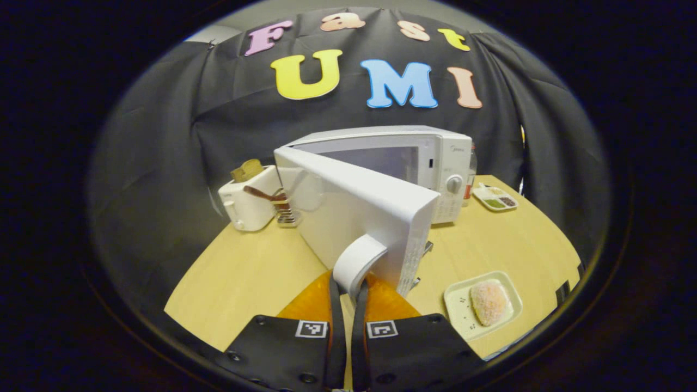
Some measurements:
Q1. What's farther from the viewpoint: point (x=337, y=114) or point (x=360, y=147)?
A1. point (x=337, y=114)

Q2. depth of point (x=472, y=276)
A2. about 25.9 centimetres

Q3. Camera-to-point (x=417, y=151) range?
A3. about 35.2 centimetres

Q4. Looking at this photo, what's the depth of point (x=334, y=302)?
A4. about 8.8 centimetres

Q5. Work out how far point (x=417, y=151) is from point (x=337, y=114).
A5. about 54.2 centimetres

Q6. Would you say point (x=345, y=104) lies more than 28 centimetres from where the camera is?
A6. yes

